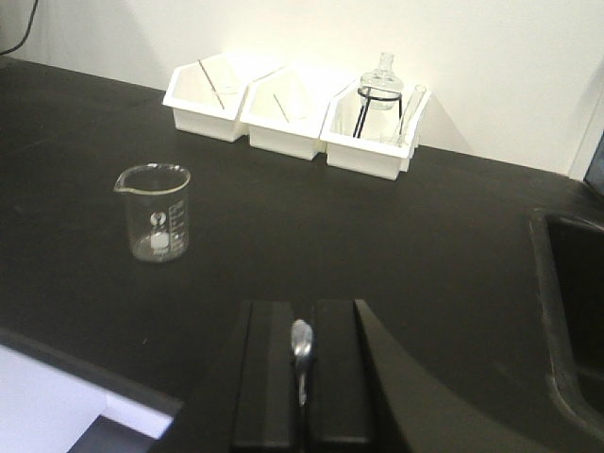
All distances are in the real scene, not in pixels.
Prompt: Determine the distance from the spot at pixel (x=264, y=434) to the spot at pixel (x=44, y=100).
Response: 1.103m.

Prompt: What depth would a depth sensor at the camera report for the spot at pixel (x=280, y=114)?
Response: 0.908m.

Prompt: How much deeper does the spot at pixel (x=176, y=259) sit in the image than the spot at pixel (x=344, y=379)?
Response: 0.476m.

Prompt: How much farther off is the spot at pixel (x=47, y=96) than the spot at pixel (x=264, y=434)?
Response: 0.947m.

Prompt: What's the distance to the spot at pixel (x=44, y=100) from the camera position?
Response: 0.999m.

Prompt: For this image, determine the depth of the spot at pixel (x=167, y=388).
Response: 0.403m.

